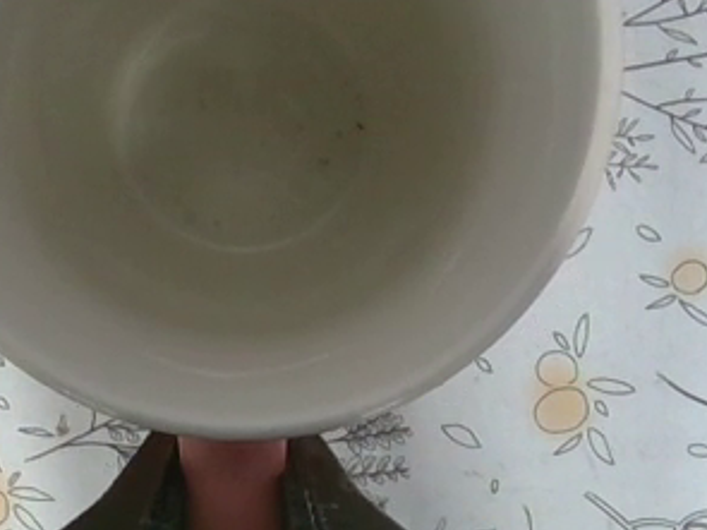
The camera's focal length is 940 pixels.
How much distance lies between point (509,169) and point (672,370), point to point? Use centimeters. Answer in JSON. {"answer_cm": 13.7}
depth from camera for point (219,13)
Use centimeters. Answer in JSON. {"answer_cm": 13.6}
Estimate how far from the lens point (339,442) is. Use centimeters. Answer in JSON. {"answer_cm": 22.2}
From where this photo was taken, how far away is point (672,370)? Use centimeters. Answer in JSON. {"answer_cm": 22.9}
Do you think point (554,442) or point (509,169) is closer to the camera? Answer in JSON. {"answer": "point (509,169)"}
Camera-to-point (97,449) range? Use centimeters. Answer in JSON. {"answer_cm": 21.5}
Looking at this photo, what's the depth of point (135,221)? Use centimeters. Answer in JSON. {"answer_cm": 13.3}
